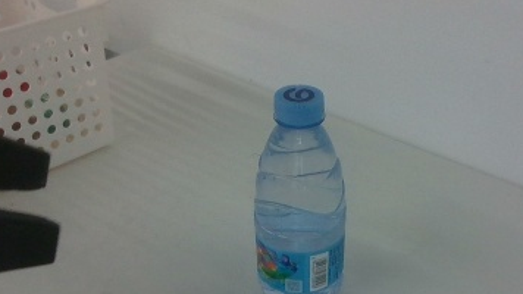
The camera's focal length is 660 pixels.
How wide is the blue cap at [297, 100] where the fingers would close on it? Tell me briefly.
Side to side, the width of the blue cap at [297, 100] is about 30 mm.

